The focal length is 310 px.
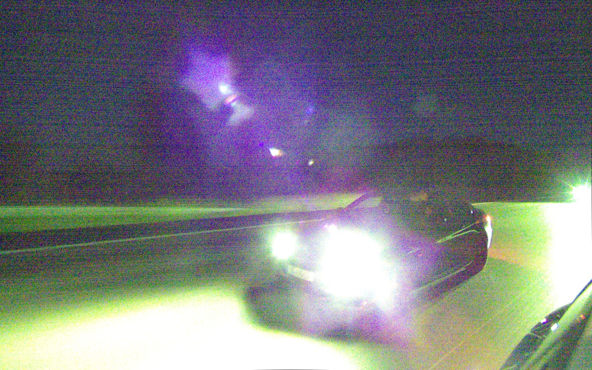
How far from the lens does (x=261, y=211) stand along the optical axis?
14995 mm

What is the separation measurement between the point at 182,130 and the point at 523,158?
78.4m

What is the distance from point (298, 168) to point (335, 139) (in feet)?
22.9

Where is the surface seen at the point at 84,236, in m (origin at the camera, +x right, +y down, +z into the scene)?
(-5.67, 1.45, 8.37)

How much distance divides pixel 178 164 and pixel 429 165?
67082mm

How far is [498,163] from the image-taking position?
6628 centimetres

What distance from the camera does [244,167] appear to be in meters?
37.8

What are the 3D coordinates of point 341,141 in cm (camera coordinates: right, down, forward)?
(732, -574, 4558)

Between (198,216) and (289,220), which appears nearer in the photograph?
(289,220)

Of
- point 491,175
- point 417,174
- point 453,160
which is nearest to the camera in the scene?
point 491,175

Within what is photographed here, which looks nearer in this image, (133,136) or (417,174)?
(133,136)

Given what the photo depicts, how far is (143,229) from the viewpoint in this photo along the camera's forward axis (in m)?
9.61

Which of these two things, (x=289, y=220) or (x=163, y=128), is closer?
(x=289, y=220)

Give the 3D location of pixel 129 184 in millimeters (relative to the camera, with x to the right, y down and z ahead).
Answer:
(-13399, 228, 25266)

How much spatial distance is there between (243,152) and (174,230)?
93.8 ft

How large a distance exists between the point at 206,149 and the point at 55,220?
19569 millimetres

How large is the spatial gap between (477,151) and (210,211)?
261ft

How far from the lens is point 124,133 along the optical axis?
26119mm

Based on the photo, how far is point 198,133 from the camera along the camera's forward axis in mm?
28287

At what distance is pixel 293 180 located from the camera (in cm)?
4112

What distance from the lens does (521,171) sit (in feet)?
237

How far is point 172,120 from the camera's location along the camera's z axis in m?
27.1

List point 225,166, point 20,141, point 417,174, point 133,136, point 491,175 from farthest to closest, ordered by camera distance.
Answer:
point 417,174, point 491,175, point 225,166, point 133,136, point 20,141
